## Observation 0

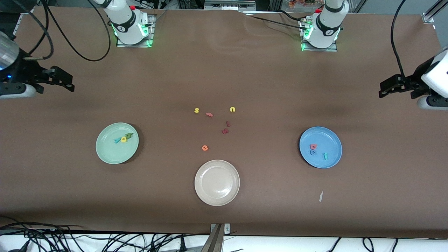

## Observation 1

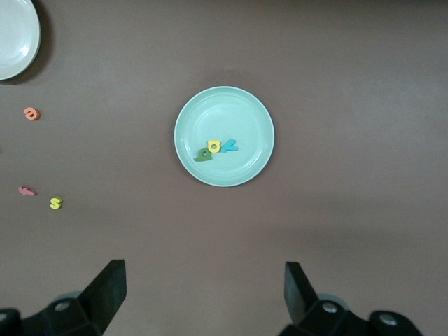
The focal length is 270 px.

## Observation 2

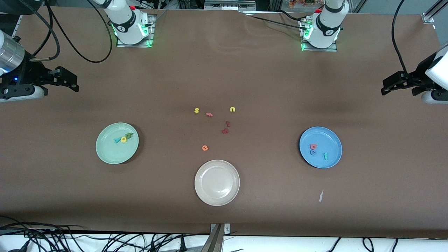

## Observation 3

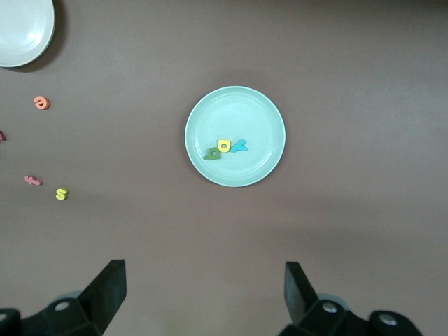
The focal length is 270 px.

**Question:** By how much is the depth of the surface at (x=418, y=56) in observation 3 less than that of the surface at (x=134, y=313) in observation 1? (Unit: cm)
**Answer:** 10.9 cm.

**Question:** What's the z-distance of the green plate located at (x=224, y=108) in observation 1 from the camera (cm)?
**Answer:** Approx. 54.6 cm.

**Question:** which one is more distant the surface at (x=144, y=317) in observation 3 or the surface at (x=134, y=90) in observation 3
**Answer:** The surface at (x=144, y=317) in observation 3.

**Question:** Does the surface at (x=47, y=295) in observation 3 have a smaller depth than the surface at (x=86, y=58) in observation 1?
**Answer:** Nope.

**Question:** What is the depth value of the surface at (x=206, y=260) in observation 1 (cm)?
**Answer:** Approx. 60.6 cm.

